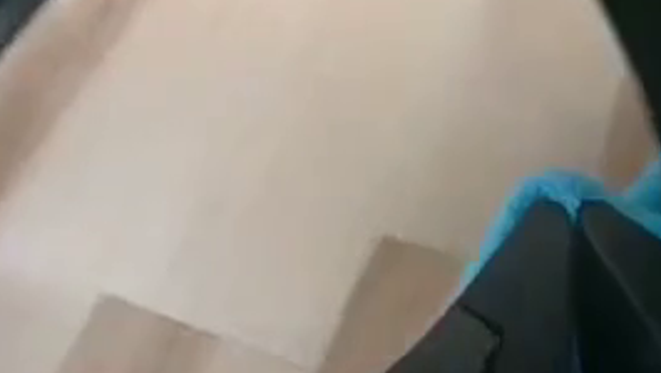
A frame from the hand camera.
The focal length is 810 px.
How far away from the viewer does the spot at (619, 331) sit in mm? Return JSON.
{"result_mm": 77}
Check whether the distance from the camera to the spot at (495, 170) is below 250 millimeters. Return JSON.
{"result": true}
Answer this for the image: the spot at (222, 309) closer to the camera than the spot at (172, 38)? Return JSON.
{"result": true}
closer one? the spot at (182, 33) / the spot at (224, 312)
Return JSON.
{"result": "spot at (224, 312)"}
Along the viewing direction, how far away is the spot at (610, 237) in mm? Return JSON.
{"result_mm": 87}
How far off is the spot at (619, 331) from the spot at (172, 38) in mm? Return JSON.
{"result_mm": 129}
